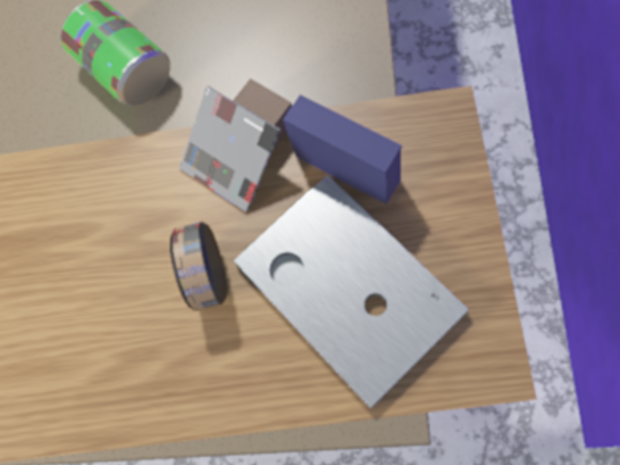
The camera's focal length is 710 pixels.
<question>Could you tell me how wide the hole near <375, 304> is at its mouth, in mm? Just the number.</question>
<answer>24</answer>
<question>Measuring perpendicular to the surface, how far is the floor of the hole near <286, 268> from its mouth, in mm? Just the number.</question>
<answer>13</answer>
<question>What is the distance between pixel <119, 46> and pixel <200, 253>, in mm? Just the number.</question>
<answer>259</answer>
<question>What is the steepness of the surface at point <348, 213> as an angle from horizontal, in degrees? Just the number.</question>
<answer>0</answer>
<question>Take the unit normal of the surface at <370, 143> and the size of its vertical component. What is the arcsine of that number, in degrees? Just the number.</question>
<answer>90</answer>
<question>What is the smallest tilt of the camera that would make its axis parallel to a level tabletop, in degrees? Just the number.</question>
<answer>71</answer>
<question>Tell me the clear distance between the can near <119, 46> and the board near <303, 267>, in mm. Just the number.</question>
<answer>217</answer>
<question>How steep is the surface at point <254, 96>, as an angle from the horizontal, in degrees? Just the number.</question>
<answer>0</answer>
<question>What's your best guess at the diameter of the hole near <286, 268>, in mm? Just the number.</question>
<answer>36</answer>
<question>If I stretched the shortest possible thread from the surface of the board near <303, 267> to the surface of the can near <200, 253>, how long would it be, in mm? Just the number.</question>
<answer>13</answer>
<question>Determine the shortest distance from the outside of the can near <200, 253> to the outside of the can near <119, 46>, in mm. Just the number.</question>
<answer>170</answer>
